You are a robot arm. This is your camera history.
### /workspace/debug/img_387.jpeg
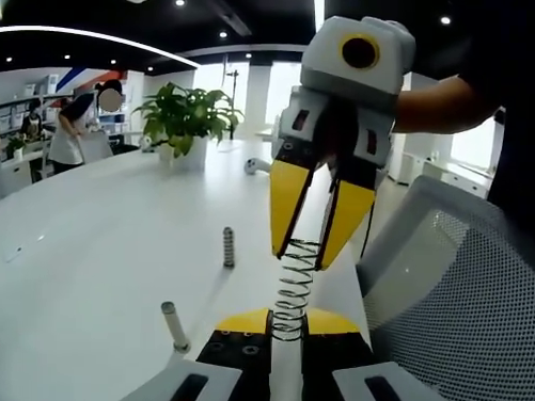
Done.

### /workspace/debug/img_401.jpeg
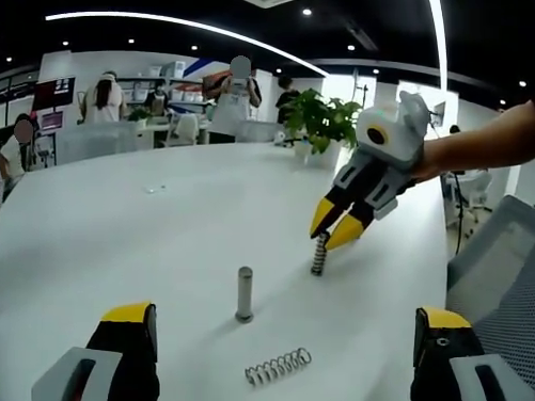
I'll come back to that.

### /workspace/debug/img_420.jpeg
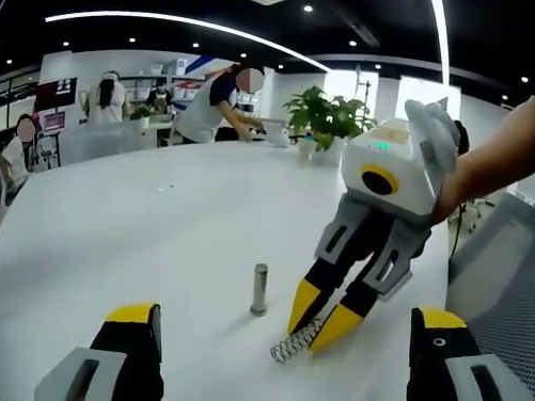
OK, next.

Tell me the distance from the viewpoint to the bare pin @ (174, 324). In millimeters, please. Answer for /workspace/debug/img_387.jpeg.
approx. 153 millimetres
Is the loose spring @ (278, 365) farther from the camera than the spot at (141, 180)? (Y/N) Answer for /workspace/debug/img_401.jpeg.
N
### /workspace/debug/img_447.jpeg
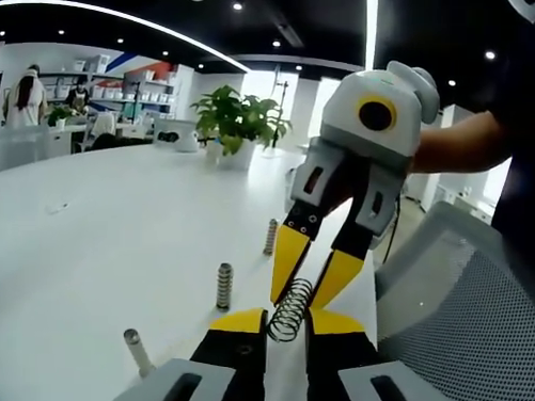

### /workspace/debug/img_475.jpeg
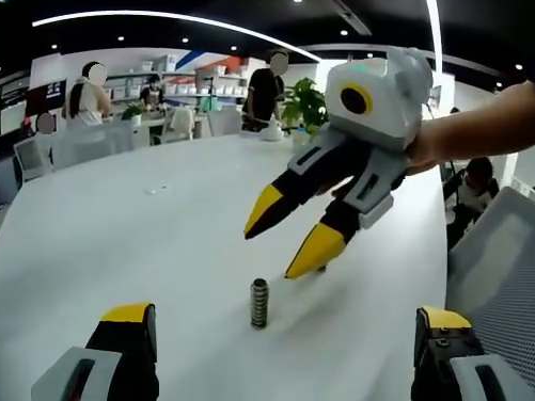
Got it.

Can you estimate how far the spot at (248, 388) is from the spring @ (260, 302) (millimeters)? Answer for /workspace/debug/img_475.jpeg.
approx. 79 millimetres
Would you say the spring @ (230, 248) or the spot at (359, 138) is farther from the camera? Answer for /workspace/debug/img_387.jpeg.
the spring @ (230, 248)
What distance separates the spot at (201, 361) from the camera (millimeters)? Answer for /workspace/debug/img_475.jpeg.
approx. 154 millimetres
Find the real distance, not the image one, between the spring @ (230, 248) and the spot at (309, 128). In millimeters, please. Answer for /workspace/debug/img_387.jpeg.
approx. 199 millimetres
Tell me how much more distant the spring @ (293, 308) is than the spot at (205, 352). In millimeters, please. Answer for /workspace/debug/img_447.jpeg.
approx. 56 millimetres
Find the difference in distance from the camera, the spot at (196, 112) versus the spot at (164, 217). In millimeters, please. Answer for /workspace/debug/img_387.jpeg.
approx. 276 millimetres
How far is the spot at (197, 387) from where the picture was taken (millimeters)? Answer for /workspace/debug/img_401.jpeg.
approx. 118 millimetres
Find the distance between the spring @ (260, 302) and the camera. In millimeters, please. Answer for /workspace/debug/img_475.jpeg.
approx. 184 millimetres
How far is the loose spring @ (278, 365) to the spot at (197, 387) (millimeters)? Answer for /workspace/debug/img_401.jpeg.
approx. 67 millimetres
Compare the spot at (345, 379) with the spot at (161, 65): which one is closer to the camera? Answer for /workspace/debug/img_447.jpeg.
the spot at (345, 379)
